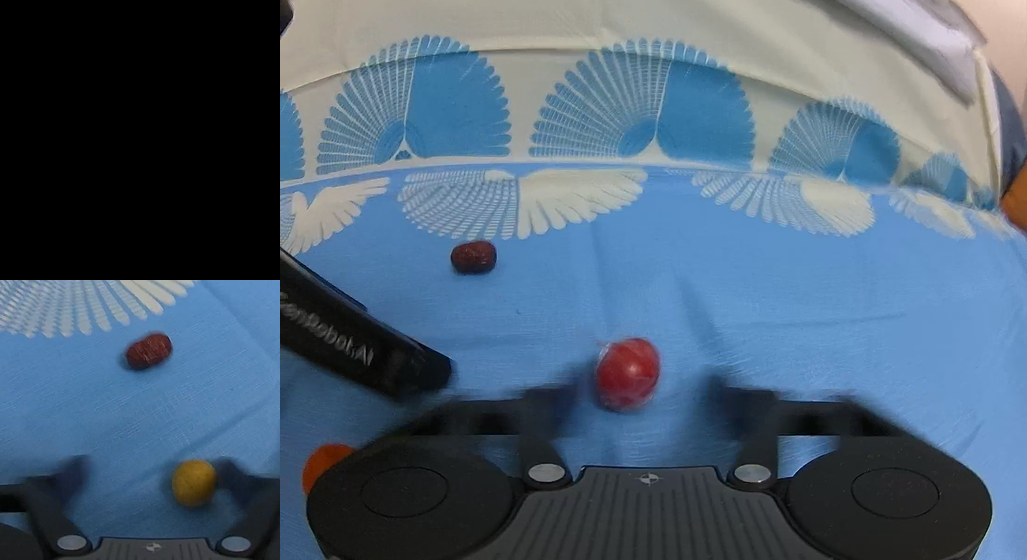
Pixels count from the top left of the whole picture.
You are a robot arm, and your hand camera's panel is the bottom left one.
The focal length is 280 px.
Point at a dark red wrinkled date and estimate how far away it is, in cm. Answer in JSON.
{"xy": [148, 351], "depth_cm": 17.9}
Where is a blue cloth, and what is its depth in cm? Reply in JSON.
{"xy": [13, 405], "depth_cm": 17.1}
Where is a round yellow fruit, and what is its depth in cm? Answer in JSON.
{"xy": [194, 482], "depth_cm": 13.9}
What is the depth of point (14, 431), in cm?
16.3
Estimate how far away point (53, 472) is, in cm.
15.2
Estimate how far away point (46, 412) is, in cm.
17.0
